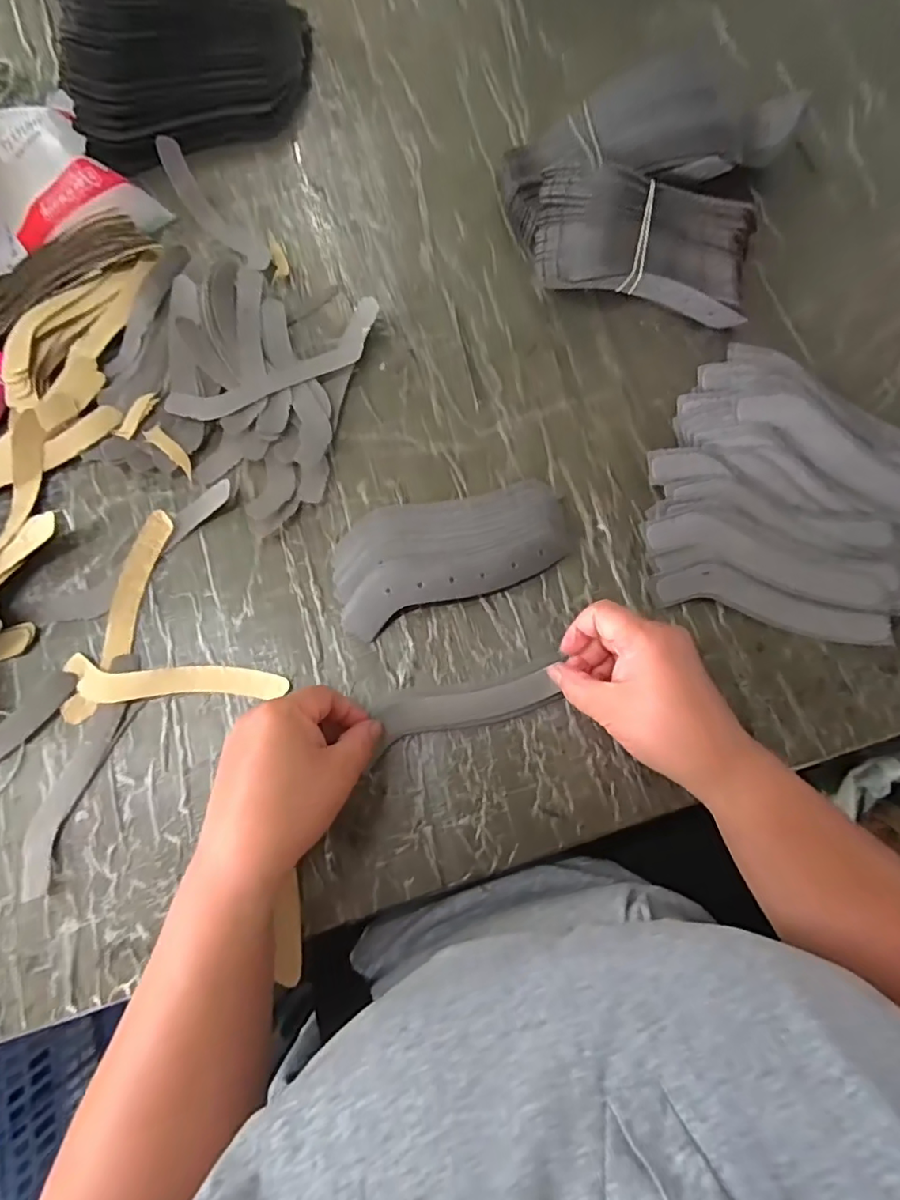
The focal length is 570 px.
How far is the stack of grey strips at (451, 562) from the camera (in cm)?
41.3
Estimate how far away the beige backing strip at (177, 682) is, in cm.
38.8
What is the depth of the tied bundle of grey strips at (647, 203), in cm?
45.5
